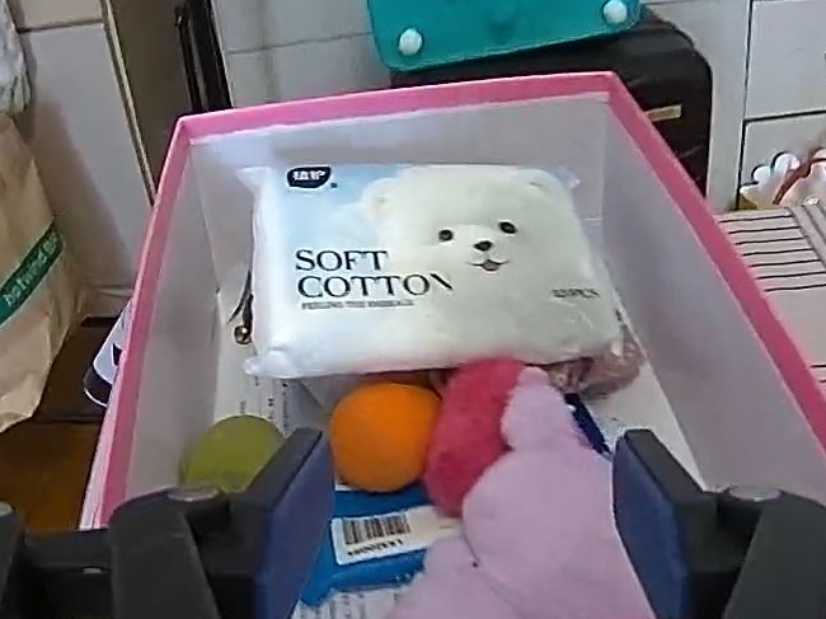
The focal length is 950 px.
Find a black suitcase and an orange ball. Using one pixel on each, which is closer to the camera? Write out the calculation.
Black suitcase: pixel (652, 56), depth ≈ 102.5 cm
Orange ball: pixel (384, 423), depth ≈ 33.5 cm
Compare the depths: 33.5 < 102.5
Answer: orange ball
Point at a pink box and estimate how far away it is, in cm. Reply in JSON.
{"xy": [751, 412], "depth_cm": 30.1}
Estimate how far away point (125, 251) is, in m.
1.40
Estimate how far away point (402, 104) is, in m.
0.42
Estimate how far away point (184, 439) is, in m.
0.34
